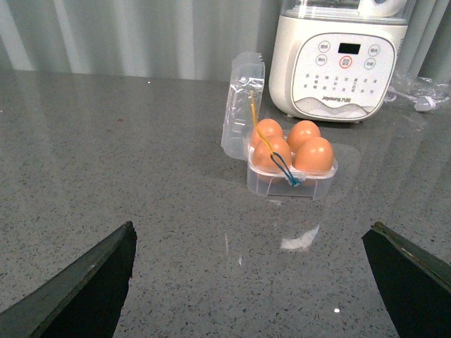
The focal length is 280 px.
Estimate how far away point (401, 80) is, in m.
0.631
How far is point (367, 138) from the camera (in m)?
0.470
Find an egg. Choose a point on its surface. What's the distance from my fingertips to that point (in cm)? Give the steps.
Where the fingertips would meet: at (249, 232), depth ~ 10.2 cm
Egg: at (313, 158), depth ~ 29.6 cm
Forward = object depth - fingertip depth = 29.6 - 10.2 = 19.4 cm
Right of the fingertips ~ 8.4 cm
Down from the fingertips ~ -3.7 cm
Distance = sqrt(forward**2 + right**2 + down**2) = sqrt(19.4**2 + 8.4**2 + (-3.7)**2) = 21.5 cm
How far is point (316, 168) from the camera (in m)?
0.298
